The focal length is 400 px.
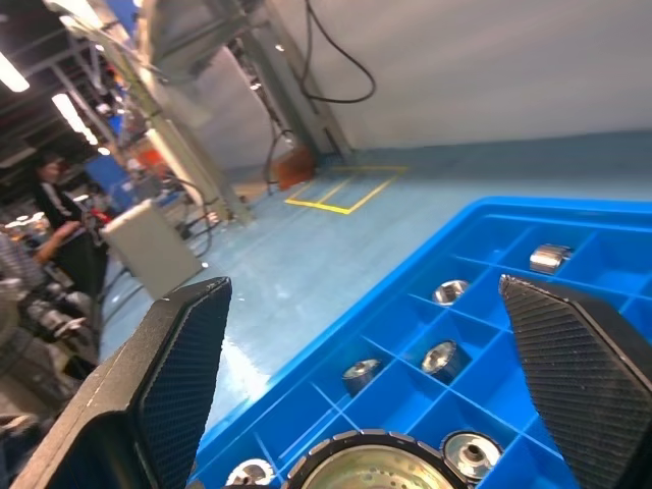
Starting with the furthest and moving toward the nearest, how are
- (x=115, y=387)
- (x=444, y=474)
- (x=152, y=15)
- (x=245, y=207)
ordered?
1. (x=245, y=207)
2. (x=152, y=15)
3. (x=444, y=474)
4. (x=115, y=387)

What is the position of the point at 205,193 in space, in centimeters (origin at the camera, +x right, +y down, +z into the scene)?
(-25.4, -11.5, 90.6)

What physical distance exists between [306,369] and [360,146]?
697 mm

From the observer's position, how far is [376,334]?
323mm

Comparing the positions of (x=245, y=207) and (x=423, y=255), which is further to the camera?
(x=245, y=207)

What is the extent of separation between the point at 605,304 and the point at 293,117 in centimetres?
98.0

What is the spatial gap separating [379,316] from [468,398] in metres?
0.099

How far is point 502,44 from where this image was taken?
0.522 meters

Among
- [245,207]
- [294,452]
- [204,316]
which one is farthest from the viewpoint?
[245,207]

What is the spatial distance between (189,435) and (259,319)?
46.3cm

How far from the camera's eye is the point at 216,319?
3.54 inches

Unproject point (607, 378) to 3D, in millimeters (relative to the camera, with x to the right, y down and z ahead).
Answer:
(49, 23, 67)

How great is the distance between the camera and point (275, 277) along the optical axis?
618 mm

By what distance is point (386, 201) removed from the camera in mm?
649

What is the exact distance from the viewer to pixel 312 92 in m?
0.917

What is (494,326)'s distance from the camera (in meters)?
0.259

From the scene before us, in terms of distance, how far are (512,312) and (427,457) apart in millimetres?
137

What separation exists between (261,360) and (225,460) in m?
0.175

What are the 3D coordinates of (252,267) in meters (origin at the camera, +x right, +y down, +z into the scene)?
(-0.116, 0.040, 0.704)

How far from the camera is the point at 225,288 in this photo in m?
0.098

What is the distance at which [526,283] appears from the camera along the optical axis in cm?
9.2

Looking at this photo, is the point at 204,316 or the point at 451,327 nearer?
the point at 204,316
